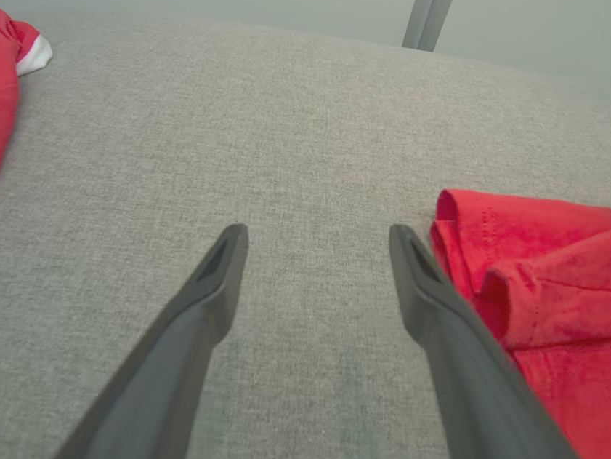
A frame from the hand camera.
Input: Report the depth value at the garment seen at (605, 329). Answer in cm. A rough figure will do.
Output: About 14 centimetres.
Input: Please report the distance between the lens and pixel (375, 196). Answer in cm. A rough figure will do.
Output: About 20 centimetres.
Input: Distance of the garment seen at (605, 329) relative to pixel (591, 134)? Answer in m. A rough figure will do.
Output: About 0.22 metres.
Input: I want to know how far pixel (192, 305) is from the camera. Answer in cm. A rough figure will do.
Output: About 8 centimetres.
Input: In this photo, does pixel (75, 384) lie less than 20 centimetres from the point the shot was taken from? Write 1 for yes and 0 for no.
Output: 1
